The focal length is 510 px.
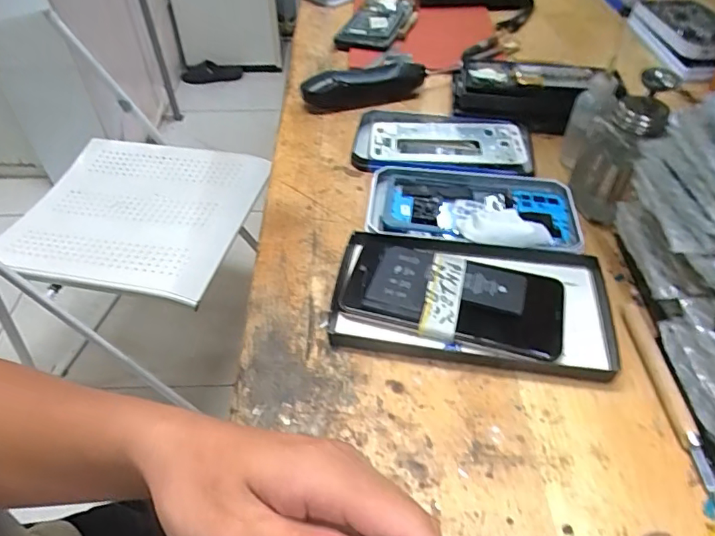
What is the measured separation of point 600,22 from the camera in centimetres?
63.7

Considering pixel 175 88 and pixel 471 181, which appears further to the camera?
pixel 175 88

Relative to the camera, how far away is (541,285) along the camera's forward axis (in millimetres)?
372

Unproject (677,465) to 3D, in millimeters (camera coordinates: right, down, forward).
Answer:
(188, 116, 298)

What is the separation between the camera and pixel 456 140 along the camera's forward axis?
20.31 inches

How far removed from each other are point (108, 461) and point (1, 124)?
4.604ft

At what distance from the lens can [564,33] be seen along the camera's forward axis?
61.4 centimetres

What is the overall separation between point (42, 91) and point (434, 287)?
1315 millimetres

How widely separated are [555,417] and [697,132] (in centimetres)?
20.0

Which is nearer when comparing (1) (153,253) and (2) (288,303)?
(2) (288,303)

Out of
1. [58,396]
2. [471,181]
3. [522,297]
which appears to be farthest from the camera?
[471,181]

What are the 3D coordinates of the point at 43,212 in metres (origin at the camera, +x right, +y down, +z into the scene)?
(-0.530, -0.093, 0.861)

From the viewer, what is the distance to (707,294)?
31.7 centimetres

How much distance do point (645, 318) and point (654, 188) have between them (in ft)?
0.31

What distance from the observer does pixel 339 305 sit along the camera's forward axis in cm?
36.6

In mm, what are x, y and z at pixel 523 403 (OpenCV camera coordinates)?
(106, 87, 325)

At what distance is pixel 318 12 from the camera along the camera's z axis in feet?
2.19

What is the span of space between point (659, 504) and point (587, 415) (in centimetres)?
5.8

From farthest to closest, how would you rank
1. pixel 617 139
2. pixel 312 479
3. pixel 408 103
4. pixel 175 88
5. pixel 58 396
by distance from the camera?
1. pixel 175 88
2. pixel 408 103
3. pixel 617 139
4. pixel 58 396
5. pixel 312 479

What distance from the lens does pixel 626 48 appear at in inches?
22.55

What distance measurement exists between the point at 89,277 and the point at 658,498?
2.454ft

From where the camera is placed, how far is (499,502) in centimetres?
28.3

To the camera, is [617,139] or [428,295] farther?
[617,139]
